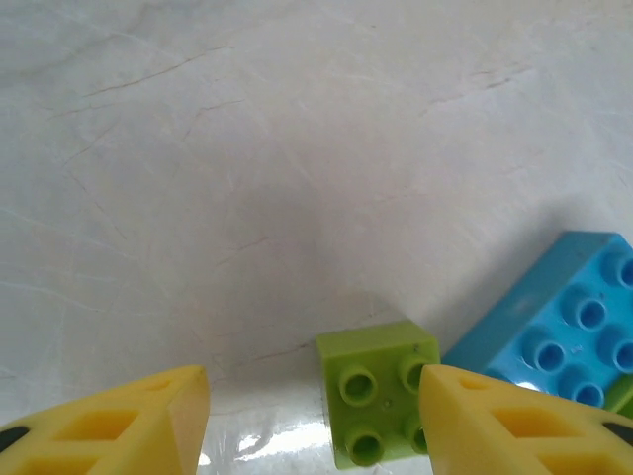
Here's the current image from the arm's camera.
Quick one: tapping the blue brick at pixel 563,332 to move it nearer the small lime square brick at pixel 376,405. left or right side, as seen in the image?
right
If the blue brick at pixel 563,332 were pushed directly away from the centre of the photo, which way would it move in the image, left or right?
right
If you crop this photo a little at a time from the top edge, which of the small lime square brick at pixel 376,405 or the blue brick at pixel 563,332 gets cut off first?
the blue brick
